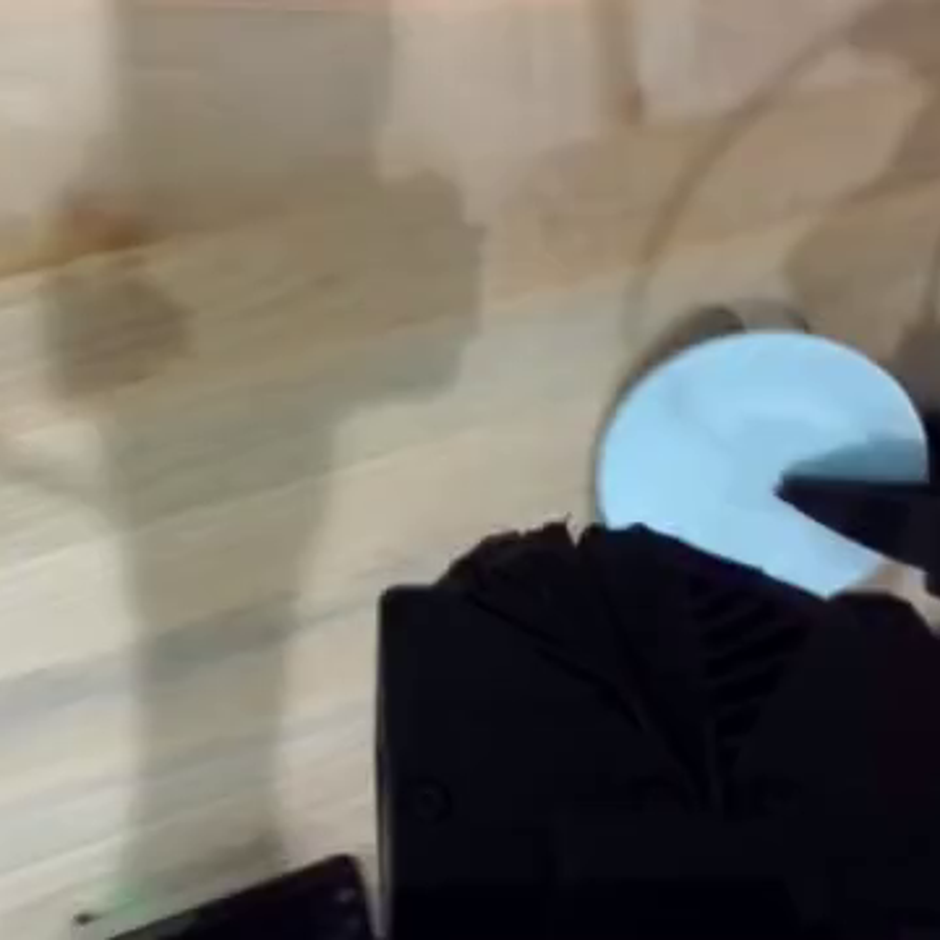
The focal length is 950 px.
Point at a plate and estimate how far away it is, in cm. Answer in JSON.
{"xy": [719, 429], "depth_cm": 35.8}
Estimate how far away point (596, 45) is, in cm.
28.8
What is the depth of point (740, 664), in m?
0.153
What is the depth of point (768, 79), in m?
0.313
